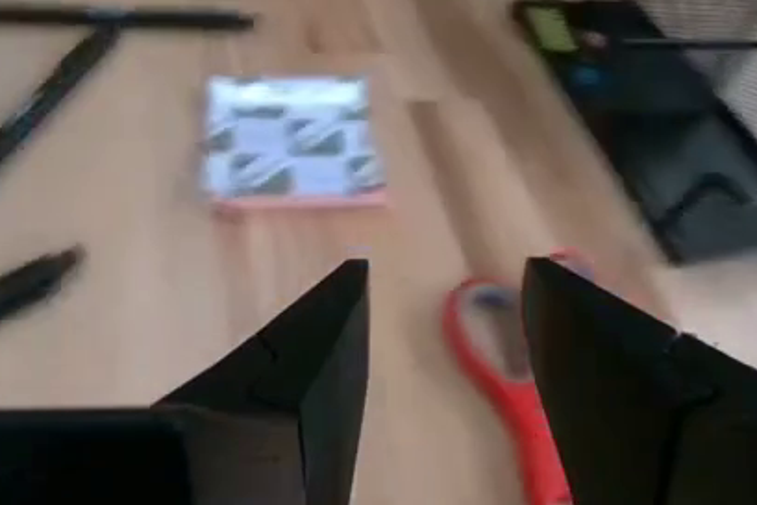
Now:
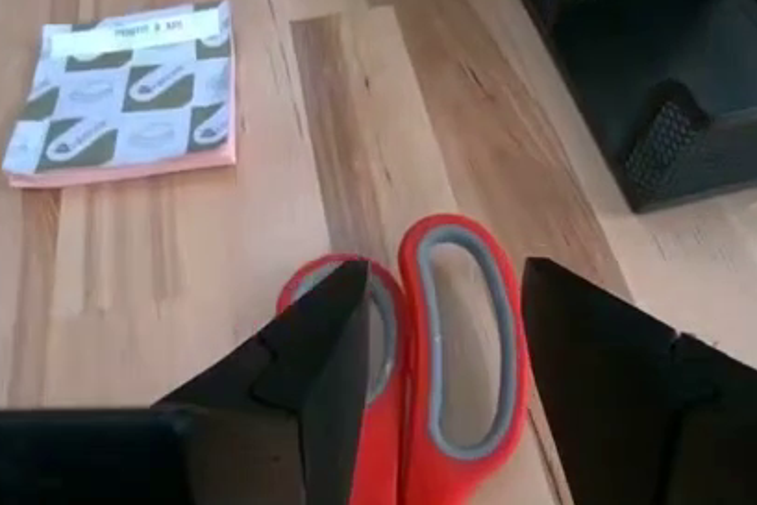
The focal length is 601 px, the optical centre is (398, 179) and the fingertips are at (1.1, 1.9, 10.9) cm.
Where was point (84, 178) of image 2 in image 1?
[272, 203]
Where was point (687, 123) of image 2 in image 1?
[726, 202]
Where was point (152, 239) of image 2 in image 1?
[328, 258]
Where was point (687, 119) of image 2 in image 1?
[727, 199]
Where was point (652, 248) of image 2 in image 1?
[688, 293]
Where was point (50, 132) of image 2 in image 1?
[235, 164]
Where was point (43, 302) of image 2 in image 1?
[247, 300]
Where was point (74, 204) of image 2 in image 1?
[259, 225]
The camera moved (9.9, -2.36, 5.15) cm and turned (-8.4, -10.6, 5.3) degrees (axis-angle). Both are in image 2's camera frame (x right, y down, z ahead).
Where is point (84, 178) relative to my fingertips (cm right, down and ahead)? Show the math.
Match in image 1: (272, 203)
Lens distortion: small
With the camera's turn undone = (272, 203) rotated by (8.4, 10.6, -5.3) degrees = (383, 121)
Shift in x = 383 − 84 = 299 px
Pixels from centre = 383 − 398 = -15 px
Depth = (focal length × move right − pixels from centre × move ahead) ÷ shift = (601 × 9.9 − (-15) × 5.15) ÷ 299 = (5949.9 − (-77.25)) ÷ 299 = 6027.15 ÷ 299 = 20.2 cm
Right of the camera ≈ -10.7 cm
Down from the camera ≈ 0.0 cm
From the fingertips = (right, down, depth) − fingertips = (-10.7, 0.0, 20.2) − (1.1, 1.9, 10.9) = (-11.8, -1.9, 9.3) cm
If I closed now, would that point be between the fingertips? no
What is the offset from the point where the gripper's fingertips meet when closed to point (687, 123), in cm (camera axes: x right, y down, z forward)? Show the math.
Match in image 1: (726, 202)
Lens distortion: small
With the camera's turn undone = (726, 202) rotated by (8.4, 10.6, -5.3) degrees = (889, 70)
Shift in x = 889 − 687 = 202 px
Pixels from centre = 889 − 398 = 491 px
Depth = (focal length × move right − pixels from centre × move ahead) ÷ shift = (601 × 9.9 − 491 × 5.15) ÷ 202 = (5949.9 − 2528.65) ÷ 202 = 3421.25 ÷ 202 = 16.9 cm
Right of the camera = (x − centre x) × depth ÷ focal length = (687 − 398) × 16.9 ÷ 601 = 8.1 cm
Down from the camera = (y − centre y) × depth ÷ focal length = (123 − 179) × 16.9 ÷ 601 = -1.6 cm
From the fingertips = (right, down, depth) − fingertips = (8.1, -1.6, 16.9) − (1.1, 1.9, 10.9) = (7.0, -3.5, 6.0) cm
If I closed now, would that point be between the fingertips? no
